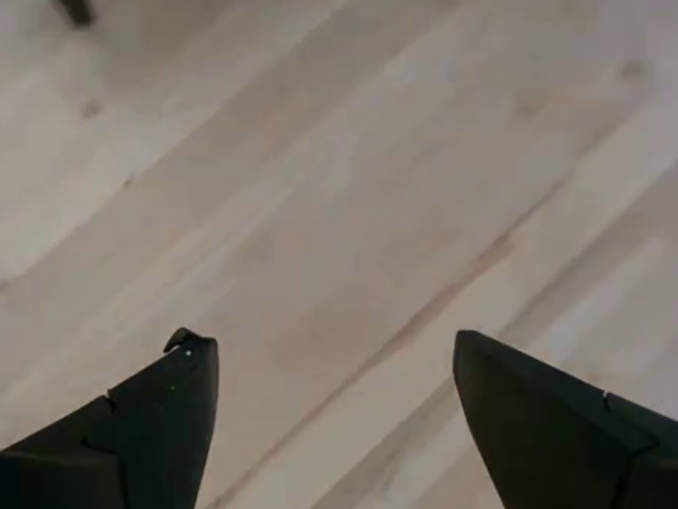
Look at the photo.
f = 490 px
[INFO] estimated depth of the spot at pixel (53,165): 28.7 cm
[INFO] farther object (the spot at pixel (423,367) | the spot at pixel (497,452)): the spot at pixel (423,367)
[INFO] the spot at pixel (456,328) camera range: 34.0 cm
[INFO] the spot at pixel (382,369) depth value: 32.8 cm
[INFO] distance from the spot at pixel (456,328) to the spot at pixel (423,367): 3.5 cm
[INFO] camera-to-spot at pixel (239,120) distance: 31.3 cm
